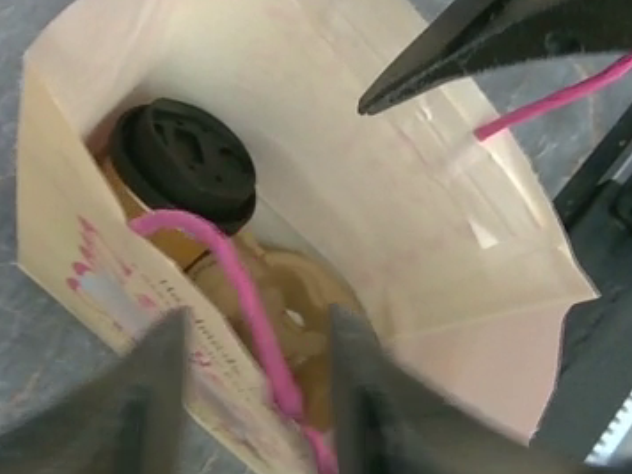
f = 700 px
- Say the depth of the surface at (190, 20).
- The surface at (190, 20) sits about 32.3 centimetres away.
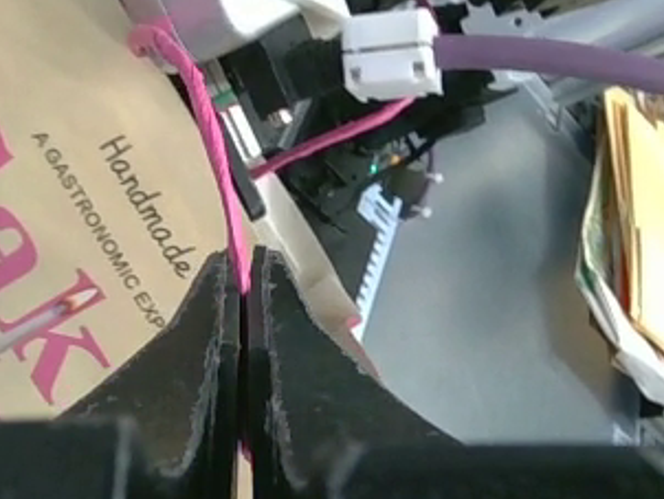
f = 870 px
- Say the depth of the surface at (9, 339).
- The surface at (9, 339) sits about 22.6 centimetres away.
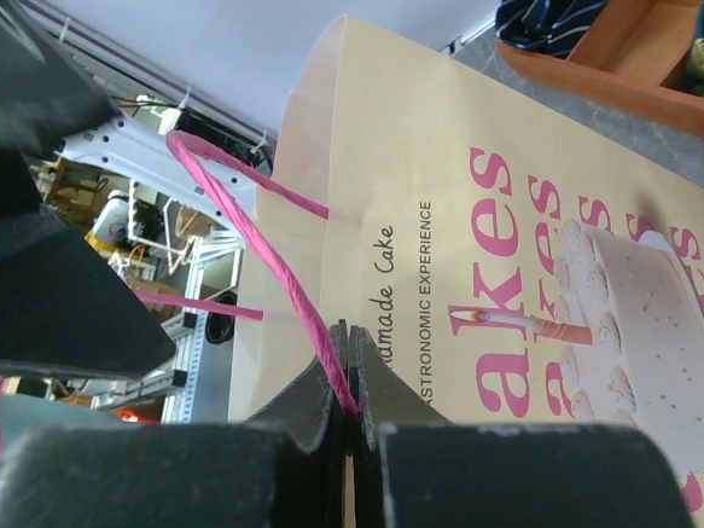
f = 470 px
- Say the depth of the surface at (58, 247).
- The surface at (58, 247) sits about 14.2 centimetres away.
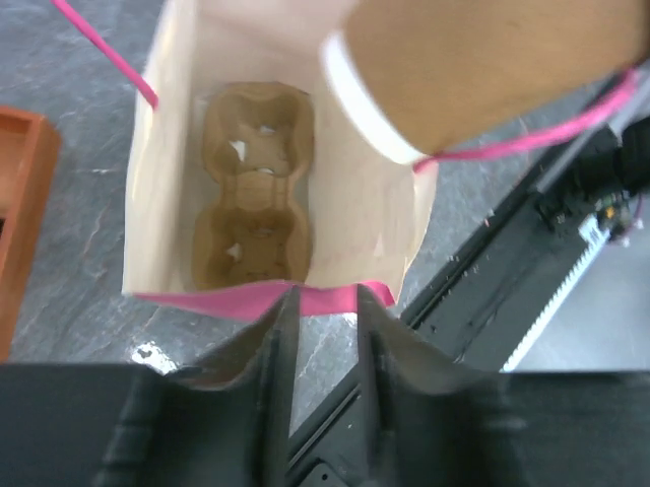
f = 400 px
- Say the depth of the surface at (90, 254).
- The surface at (90, 254) sits about 36.7 centimetres away.
